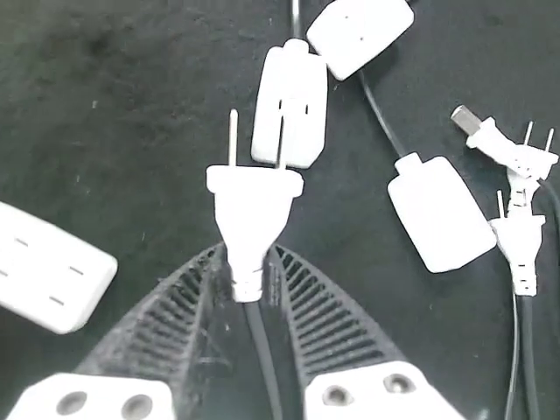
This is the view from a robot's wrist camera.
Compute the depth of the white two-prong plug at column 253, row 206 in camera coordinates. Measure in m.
0.112 meters

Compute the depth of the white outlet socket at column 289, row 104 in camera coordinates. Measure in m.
0.174 meters

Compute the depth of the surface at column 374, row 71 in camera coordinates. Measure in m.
0.208 meters

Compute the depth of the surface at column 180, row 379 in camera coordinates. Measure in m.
0.078 meters

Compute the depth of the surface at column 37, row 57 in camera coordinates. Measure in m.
0.173 meters

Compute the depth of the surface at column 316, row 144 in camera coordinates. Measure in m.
0.172 meters

